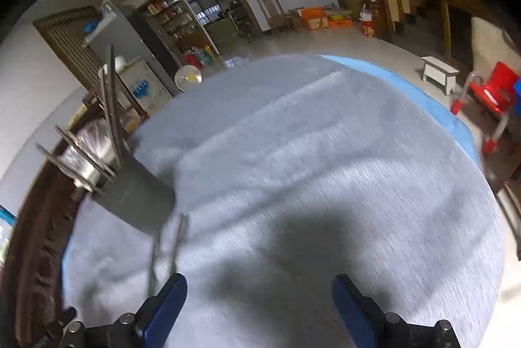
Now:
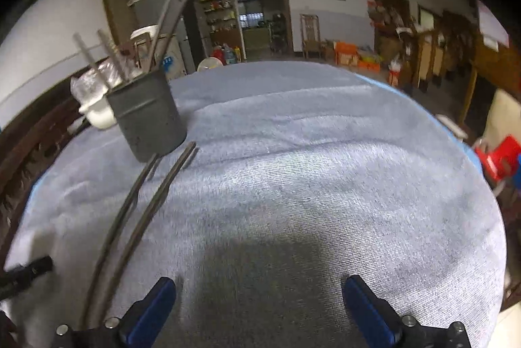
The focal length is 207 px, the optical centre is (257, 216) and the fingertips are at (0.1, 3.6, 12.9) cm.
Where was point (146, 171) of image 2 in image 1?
[153, 246]
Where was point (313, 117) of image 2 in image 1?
[284, 144]
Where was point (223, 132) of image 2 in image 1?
[205, 189]
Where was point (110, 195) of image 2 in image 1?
[132, 273]
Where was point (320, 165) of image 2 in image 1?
[295, 215]
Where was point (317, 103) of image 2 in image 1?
[287, 119]
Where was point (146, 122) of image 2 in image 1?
[136, 206]
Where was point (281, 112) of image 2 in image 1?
[254, 145]
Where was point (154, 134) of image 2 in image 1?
[146, 212]
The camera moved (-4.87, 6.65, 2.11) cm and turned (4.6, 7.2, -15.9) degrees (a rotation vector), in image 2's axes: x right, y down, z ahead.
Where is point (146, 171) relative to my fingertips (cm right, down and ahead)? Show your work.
In image 1: (153, 246)
Lens distortion: too large to triangulate
Depth ~ 19.1 cm
Right of the camera ~ -11.7 cm
Down from the camera ~ -4.7 cm
From the fingertips = (right, down, depth) - fingertips = (-11.7, -4.7, 19.1) - (0.1, 3.6, 12.9) = (-11.8, -8.3, 6.2) cm
Between the fingers? no
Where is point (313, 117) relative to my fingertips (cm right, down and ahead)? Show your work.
In image 1: (284, 144)
Lens distortion: too large to triangulate
Depth ~ 24.2 cm
Right of the camera ~ 7.3 cm
Down from the camera ~ -13.0 cm
From the fingertips = (right, down, depth) - fingertips = (7.3, -13.0, 24.2) - (0.1, 3.6, 12.9) = (7.2, -16.6, 11.3) cm
Between the fingers? no
